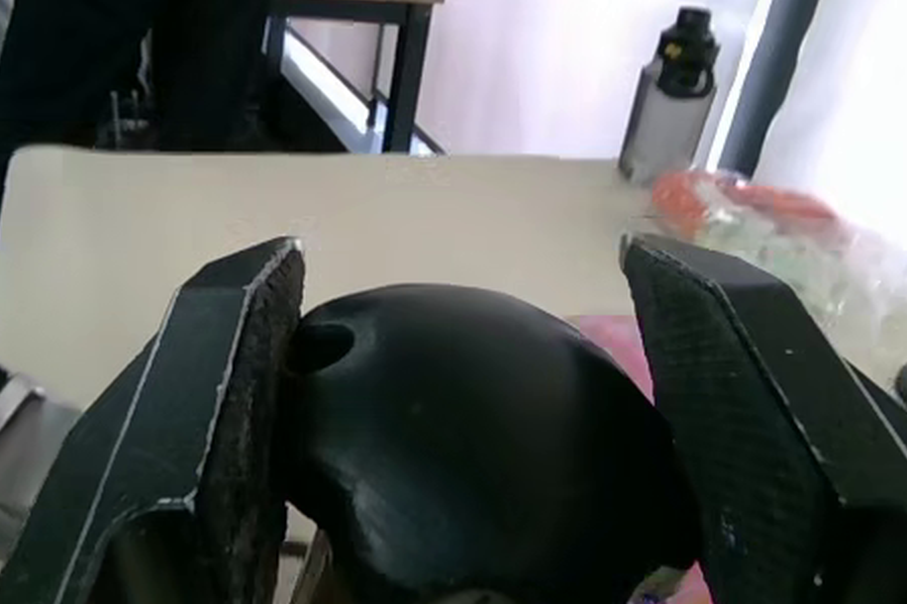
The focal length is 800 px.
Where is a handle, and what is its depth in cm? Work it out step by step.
Position in the image: (477, 449)
Endpoints: (277, 423), (698, 520)
Size in the image = sqrt((698 - 277)^2 + (520 - 423)^2) = 432 px
Physical size ≈ 4.2 cm
Distance = focal length * physical size / size in the image = 800 * 4.2 / 432 = 7.8 cm
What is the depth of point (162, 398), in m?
0.065
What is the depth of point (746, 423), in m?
0.068
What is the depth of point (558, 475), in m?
0.070
